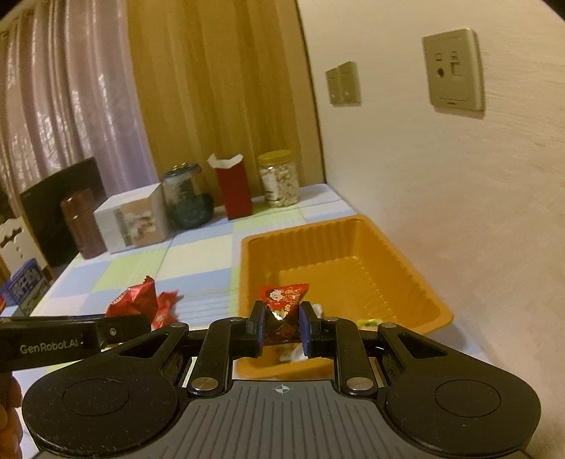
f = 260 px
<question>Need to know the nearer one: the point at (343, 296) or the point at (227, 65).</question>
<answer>The point at (343, 296)</answer>
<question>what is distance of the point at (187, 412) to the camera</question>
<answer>4.6 cm</answer>
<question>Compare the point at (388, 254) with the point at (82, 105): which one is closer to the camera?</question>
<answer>The point at (388, 254)</answer>
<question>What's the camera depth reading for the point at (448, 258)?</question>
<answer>29.3 cm</answer>
